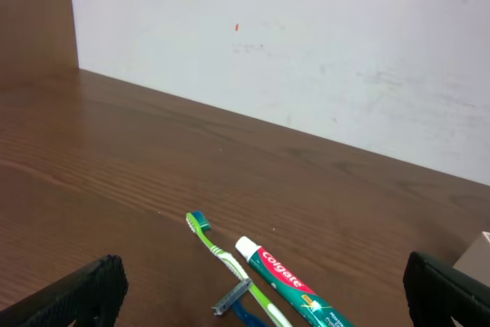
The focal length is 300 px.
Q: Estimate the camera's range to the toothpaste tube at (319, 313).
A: approximately 258 millimeters
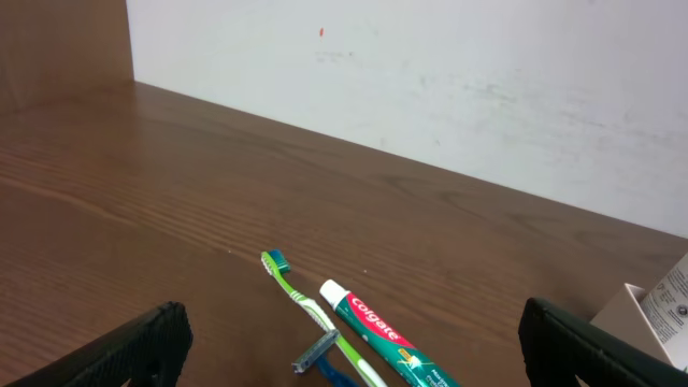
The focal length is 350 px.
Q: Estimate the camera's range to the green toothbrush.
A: approximately 330 millimeters
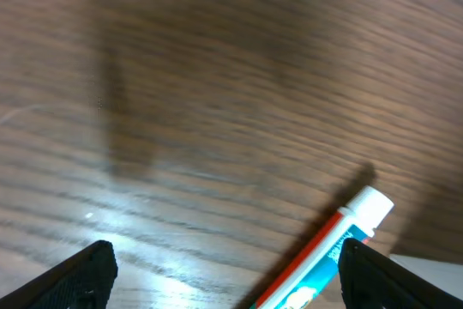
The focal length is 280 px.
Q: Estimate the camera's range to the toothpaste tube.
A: approximately 156 millimeters
